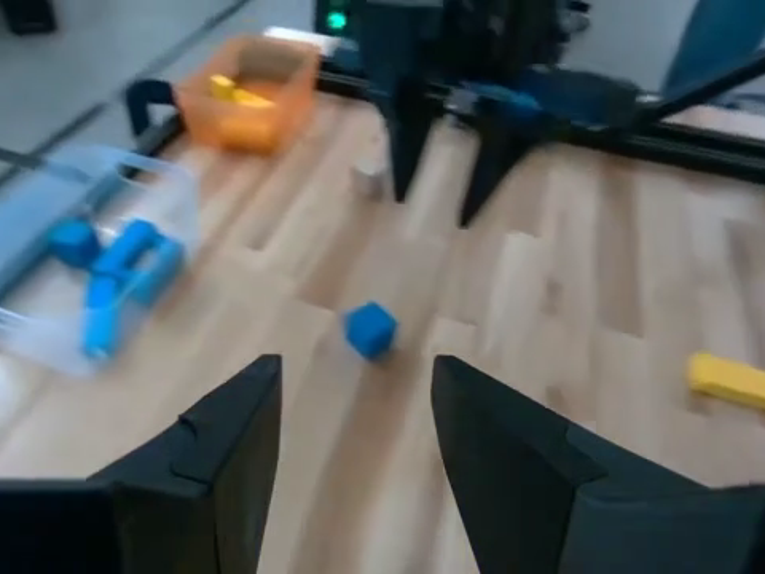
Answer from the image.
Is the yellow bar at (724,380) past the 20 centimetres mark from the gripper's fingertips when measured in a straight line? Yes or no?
yes
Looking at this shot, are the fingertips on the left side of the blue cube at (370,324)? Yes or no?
yes
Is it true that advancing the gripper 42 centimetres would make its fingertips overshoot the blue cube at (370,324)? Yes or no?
yes
